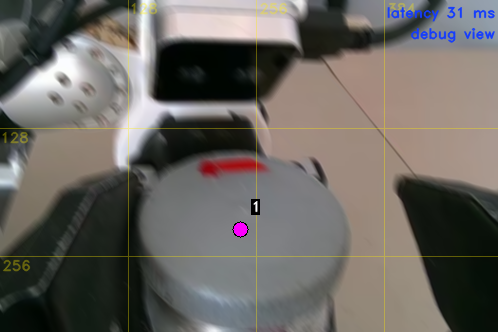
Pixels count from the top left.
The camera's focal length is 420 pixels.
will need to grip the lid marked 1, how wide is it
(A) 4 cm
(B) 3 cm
A
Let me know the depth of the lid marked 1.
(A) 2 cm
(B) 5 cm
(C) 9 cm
C
